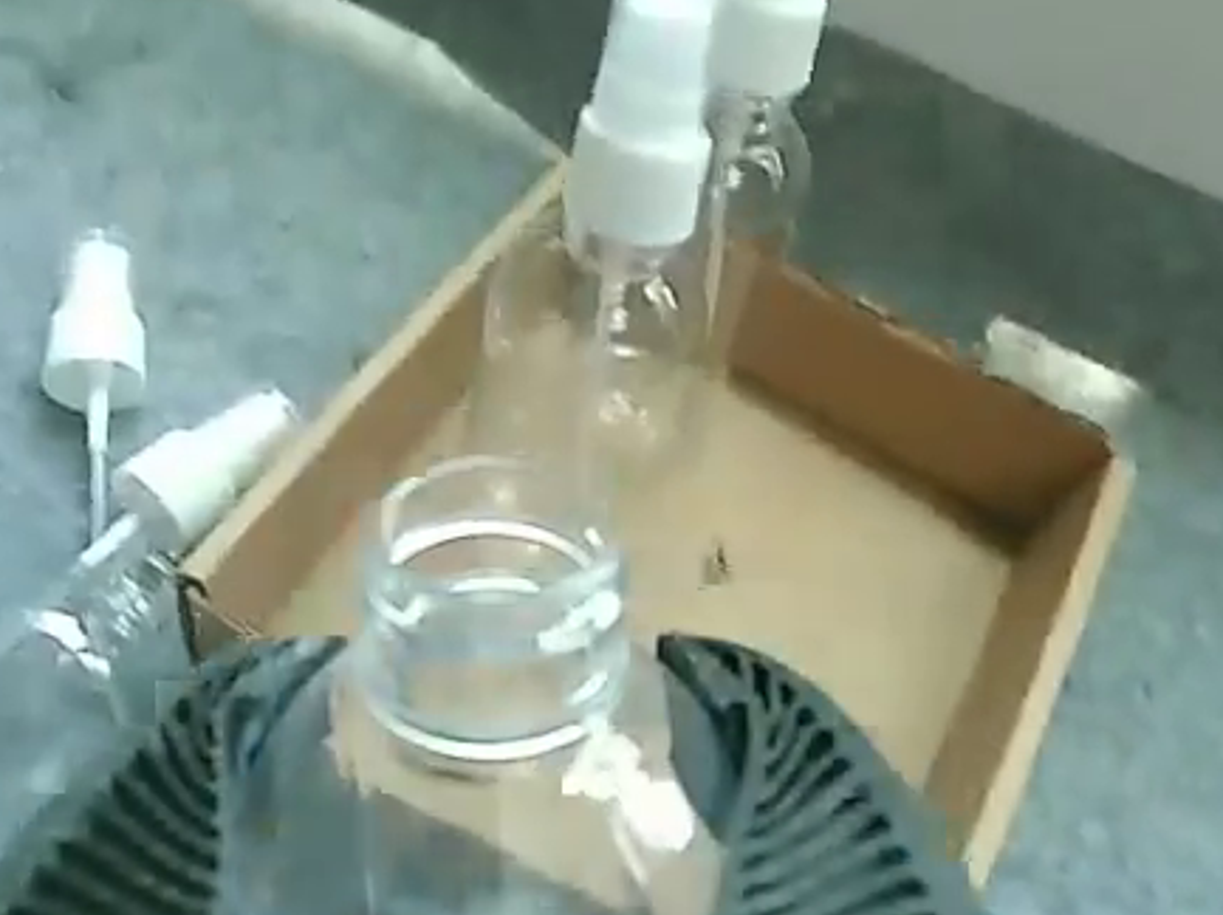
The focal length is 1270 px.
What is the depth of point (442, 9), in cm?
40.9
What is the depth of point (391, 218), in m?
0.354
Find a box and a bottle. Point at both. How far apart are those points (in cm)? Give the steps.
Box: pixel (902, 523), depth ~ 31.8 cm
Bottle: pixel (470, 862), depth ~ 10.2 cm
Gap across the image ~ 9.5 cm
Depth gap = 31.8 - 10.2 = 21.6 cm
Total distance = sqrt(gap across the image**2 + depth gap**2) = sqrt(9.5**2 + 21.6**2) = 23.6 cm
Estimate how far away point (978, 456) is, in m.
0.311
